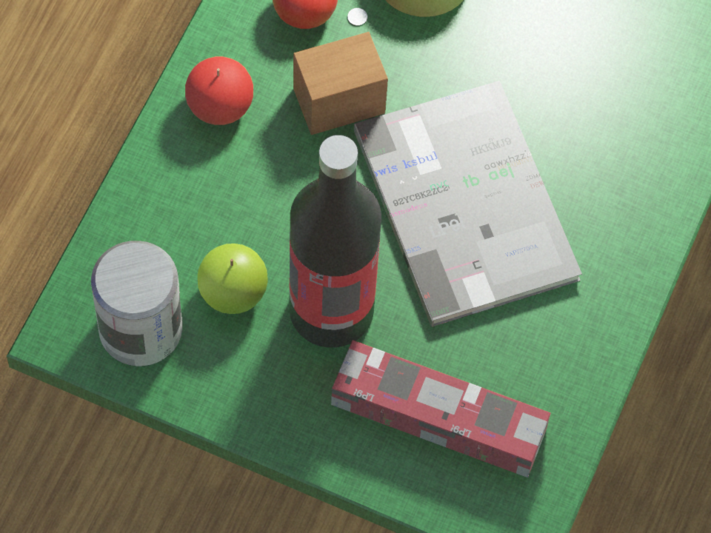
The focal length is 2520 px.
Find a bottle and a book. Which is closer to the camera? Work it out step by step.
Bottle: pixel (334, 250), depth ~ 206.7 cm
Book: pixel (466, 203), depth ~ 228.9 cm
Depths: 206.7 < 228.9
Closer: bottle
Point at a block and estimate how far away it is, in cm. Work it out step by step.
Position in the image: (340, 83)
Edge pixels: (328, 42), (352, 122)
Size in the image = sqrt((352 - 328)**2 + (122 - 42)**2) = 84 px
Real size ~ 8.0 cm
Distance from the camera = focal length * real size / size in the image = 2520 * 8.0 / 84 = 240.0 cm
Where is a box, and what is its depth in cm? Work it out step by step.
Position in the image: (440, 409)
Edge pixels: (339, 371), (540, 445)
Size in the image = sqrt((540 - 339)**2 + (445 - 371)**2) = 214 px
Real size ~ 18.5 cm
Distance from the camera = focal length * real size / size in the image = 2520 * 18.5 / 214 = 217.9 cm
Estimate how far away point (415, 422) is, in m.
2.18
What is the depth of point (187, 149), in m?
2.32
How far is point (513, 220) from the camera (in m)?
2.28
